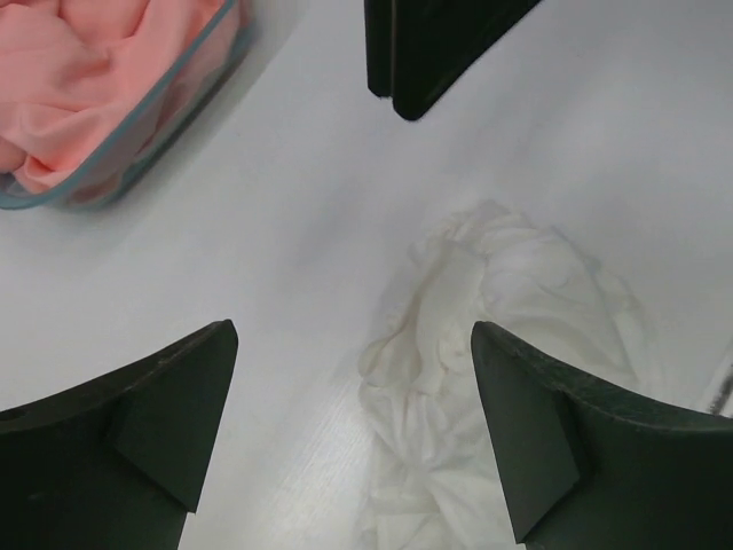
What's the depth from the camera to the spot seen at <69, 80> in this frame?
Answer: 42.2 cm.
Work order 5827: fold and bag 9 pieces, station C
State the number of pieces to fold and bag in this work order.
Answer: 9 pieces
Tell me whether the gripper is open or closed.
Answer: It's open.
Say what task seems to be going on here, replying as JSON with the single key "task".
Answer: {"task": "picking up or sorting pieces of fabric"}
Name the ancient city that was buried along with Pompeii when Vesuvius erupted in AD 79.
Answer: Herculaneum was buried along with Pompeii in that eruption.
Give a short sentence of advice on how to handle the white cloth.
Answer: Pinch a raised fold of the thin cloth and lift it slowly so it doesn't snag or tear.
